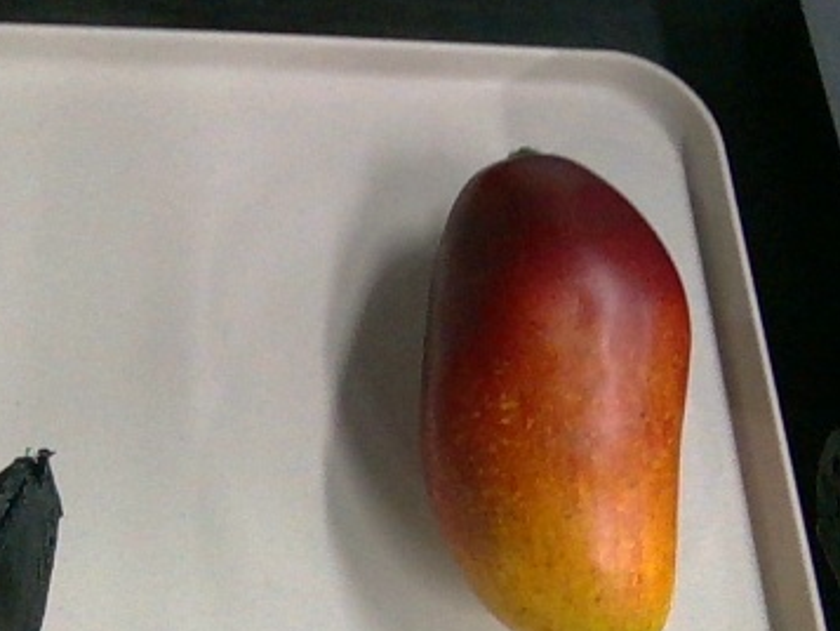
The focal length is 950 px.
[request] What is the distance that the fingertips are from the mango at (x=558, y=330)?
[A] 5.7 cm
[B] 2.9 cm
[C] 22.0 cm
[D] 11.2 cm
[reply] D
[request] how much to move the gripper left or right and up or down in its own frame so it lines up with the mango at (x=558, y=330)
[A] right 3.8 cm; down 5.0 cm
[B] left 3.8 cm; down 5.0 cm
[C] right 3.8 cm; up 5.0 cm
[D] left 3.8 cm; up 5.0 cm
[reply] A
